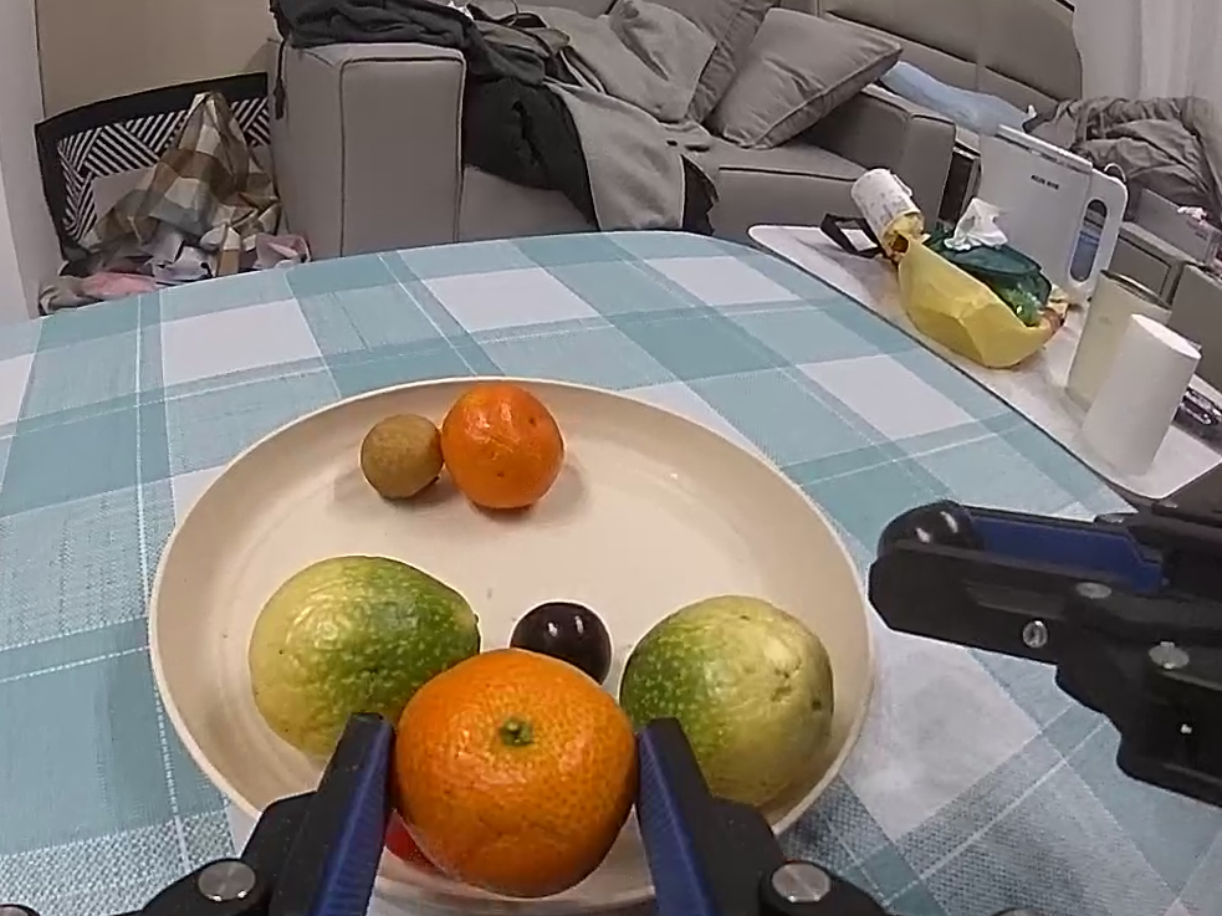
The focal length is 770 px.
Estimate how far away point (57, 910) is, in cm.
14.0
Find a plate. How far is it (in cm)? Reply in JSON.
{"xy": [655, 517], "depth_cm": 26.1}
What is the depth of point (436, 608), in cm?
16.4
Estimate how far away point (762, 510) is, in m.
0.243
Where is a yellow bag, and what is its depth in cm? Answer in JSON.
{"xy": [952, 310], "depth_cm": 60.3}
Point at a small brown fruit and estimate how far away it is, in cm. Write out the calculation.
Pixel: (399, 450)
Opposite edges: (396, 415), (405, 498)
Apparent span = √((405 - 396)² + (498 - 415)²) = 83 px
Physical span ≈ 2.7 cm
Depth = focal length · physical span / apparent span = 770 · 2.7 / 83 = 25.0 cm
